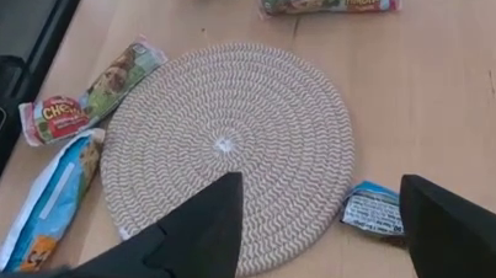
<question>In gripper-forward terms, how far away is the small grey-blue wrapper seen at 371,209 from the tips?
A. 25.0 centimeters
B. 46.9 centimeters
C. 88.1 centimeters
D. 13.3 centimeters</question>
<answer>D</answer>
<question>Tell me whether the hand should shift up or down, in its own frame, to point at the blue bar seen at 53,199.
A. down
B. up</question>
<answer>A</answer>
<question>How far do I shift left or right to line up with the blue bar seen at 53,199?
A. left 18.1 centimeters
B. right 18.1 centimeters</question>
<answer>A</answer>
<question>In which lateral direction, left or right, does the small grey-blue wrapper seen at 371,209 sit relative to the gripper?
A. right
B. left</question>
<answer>A</answer>
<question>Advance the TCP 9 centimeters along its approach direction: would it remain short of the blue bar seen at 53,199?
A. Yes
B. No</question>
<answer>A</answer>
